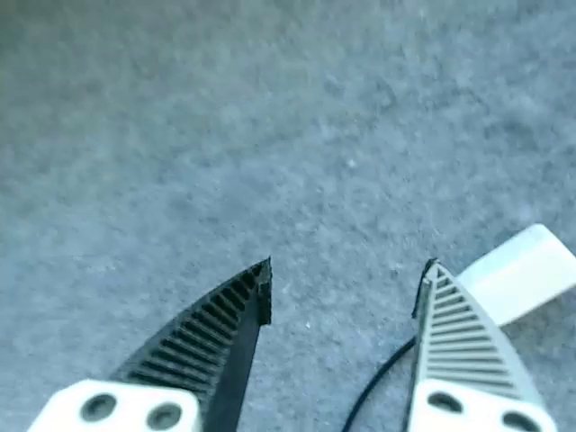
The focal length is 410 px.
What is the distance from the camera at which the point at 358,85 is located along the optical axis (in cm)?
22.6

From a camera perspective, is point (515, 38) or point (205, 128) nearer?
point (515, 38)

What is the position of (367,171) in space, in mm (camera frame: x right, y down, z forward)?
(42, -24, 220)

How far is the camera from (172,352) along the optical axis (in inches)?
3.51

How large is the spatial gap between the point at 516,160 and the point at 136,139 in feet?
0.779

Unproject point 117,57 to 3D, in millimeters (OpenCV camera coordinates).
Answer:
(-127, -117, 302)

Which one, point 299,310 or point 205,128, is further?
point 205,128

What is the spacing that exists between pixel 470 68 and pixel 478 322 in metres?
0.151

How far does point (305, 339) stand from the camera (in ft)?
0.748

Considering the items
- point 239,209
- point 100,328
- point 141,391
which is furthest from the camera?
point 100,328

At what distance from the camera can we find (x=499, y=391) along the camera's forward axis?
7.7 cm

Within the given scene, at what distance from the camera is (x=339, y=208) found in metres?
0.224

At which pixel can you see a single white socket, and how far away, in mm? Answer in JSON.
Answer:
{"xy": [517, 274], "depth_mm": 163}

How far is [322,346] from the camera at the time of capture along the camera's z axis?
0.224m

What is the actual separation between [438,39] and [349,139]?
6.7cm

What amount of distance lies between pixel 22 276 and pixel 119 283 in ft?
0.340

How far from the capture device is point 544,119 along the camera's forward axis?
0.618 feet

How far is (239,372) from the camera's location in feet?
0.339
